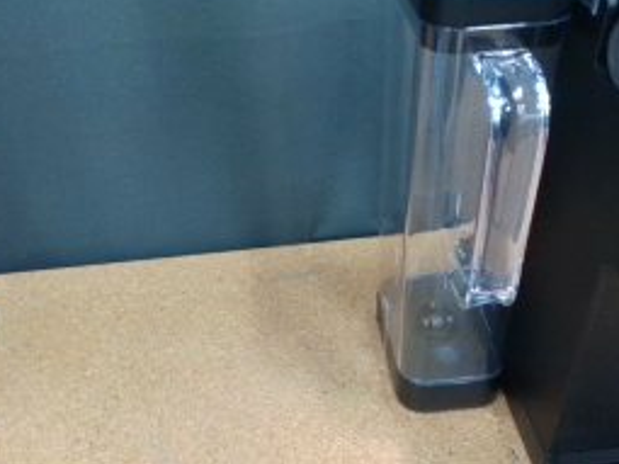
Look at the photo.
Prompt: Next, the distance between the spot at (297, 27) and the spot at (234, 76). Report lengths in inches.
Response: About 2.5 inches, straight-line.

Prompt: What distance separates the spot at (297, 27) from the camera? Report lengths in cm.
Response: Estimated at 59.9 centimetres.

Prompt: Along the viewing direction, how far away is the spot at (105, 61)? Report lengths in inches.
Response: Roughly 23.4 inches from the viewpoint.

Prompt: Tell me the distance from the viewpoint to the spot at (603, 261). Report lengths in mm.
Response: Close to 369 millimetres.

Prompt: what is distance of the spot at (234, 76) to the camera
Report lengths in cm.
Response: That's 61.4 centimetres.

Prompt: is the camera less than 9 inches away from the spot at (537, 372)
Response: No.

